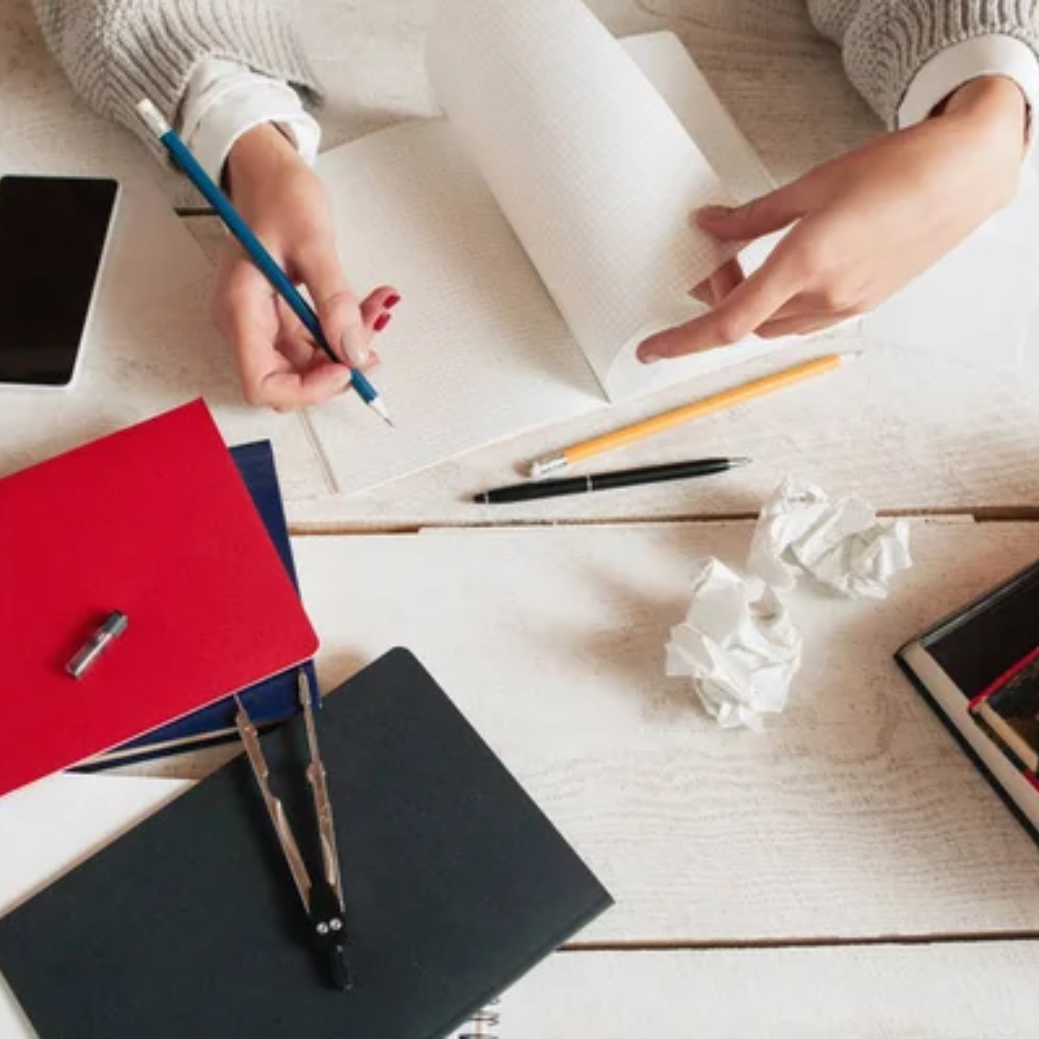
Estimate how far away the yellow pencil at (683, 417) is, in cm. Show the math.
Opposite edges: (525, 473), (840, 355)
True size parallel to the image plane ≈ 20.0 cm
Apparent size = √((840 − 525)² + (473 − 355)²) = 336 px
Focal length ≈ 1140 px
Distance = focal length × true size / apparent size = 1140 × 20.0 / 336 = 67.9 cm
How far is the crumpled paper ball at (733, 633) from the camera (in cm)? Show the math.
Opposite edges: (768, 583), (706, 713)
True size parallel to the image plane ≈ 7.6 cm
Apparent size = √((768 − 706)² + (713 − 583)²) = 144 px
Distance = focal length × true size / apparent size = 1140 × 7.6 / 144 = 60.2 cm
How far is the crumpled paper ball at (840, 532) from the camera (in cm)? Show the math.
Opposite edges: (751, 541), (909, 541)
True size parallel to the image plane ≈ 8.8 cm
Apparent size = 909 − 751 = 158 px
Distance = focal length × true size / apparent size = 1140 × 8.8 / 158 = 63.5 cm
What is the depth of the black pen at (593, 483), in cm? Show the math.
Opposite edges: (471, 499), (750, 461)
True size parallel to the image plane ≈ 16.3 cm
Apparent size = √((750 − 471)² + (499 − 461)²) = 282 px
Distance = focal length × true size / apparent size = 1140 × 16.3 / 282 = 65.9 cm
